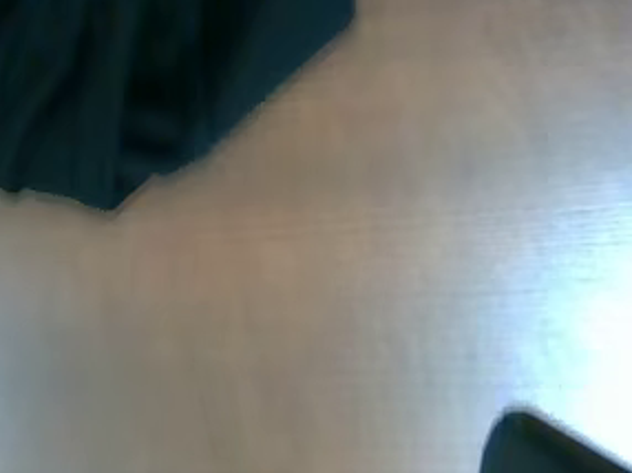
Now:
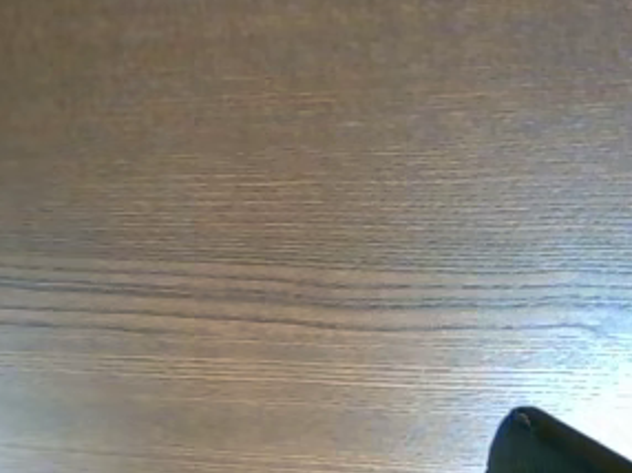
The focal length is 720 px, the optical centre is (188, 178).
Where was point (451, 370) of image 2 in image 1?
[370, 77]
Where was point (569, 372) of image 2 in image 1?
[519, 57]
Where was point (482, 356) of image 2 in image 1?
[407, 52]
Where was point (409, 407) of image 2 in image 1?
[322, 137]
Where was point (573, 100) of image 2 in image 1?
out of view
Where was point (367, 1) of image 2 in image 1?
out of view
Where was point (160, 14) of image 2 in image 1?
out of view
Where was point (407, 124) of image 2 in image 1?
out of view
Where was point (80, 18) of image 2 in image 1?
out of view
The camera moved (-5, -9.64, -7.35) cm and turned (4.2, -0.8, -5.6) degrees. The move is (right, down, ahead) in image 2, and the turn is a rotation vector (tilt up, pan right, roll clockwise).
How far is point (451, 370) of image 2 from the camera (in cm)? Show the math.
In image 1: (370, 77)
Lens distortion: small
Corrected for the turn = (370, 77) rotated by (-4.2, 0.8, 5.6) degrees = (386, 149)
Parallax in y = 149 − 370 = -221 px
Pixels from centre = 149 − 178 = -29 px
Depth = (focal length × move down − pixels from centre × move ahead) ÷ parallax = (720 × (-9.64) − (-29) × (-7.35)) ÷ (-221) = (-6940.8 − 213.15) ÷ (-221) = -7153.95 ÷ (-221) = 32.4 cm
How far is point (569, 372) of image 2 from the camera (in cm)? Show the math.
In image 1: (519, 57)
Lens distortion: small
Corrected for the turn = (519, 57) rotated by (-4.2, 0.8, 5.6) degrees = (536, 143)
Parallax in y = 143 − 372 = -229 px
Pixels from centre = 143 − 178 = -35 px
Depth = (focal length × move down − pixels from centre × move ahead) ÷ parallax = (720 × (-9.64) − (-35) × (-7.35)) ÷ (-229) = (-6940.8 − 257.25) ÷ (-229) = -7198.05 ÷ (-229) = 31.4 cm
